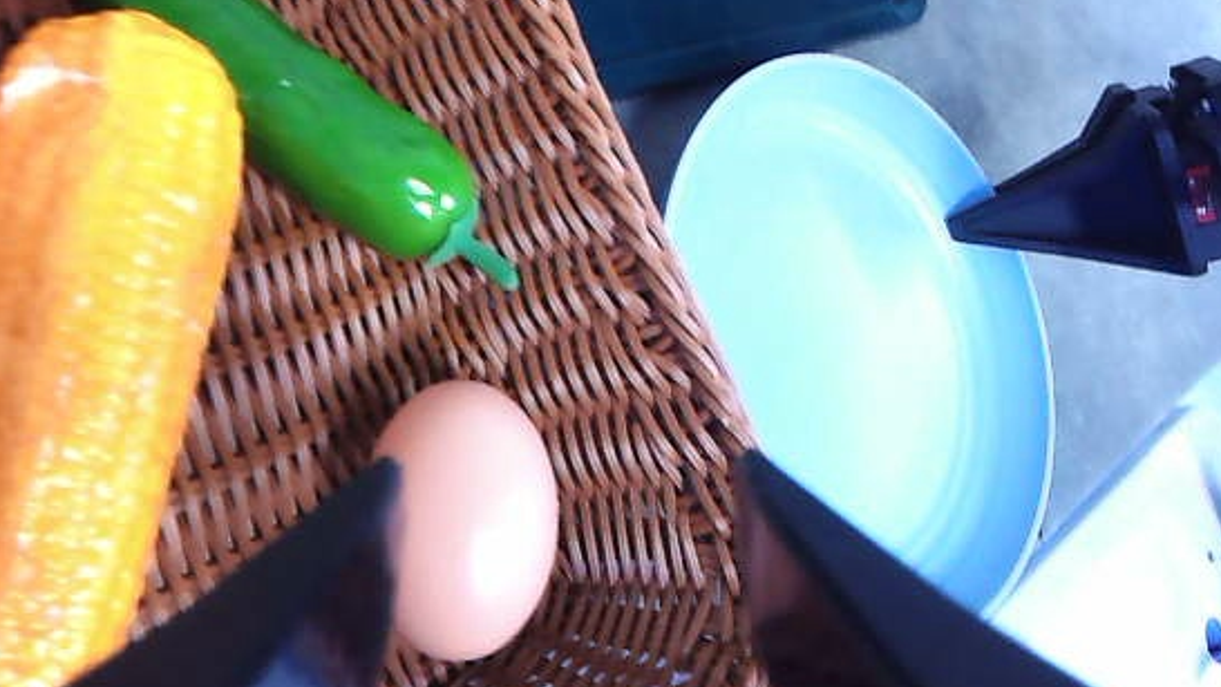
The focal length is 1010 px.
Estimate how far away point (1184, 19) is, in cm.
64.3
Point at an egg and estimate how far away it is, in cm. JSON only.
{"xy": [477, 515], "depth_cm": 21.7}
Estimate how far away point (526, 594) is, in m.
0.224
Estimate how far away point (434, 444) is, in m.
0.224
